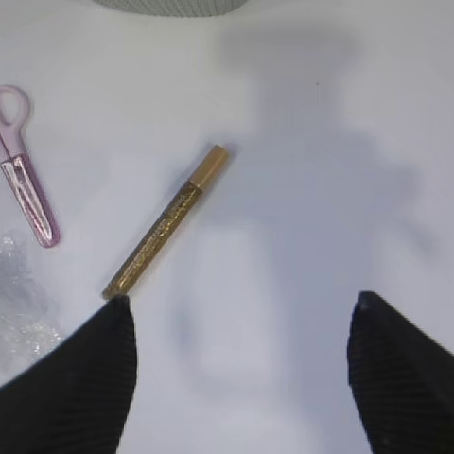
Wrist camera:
jaw tip to the pink scissors distance:
28.1 centimeters
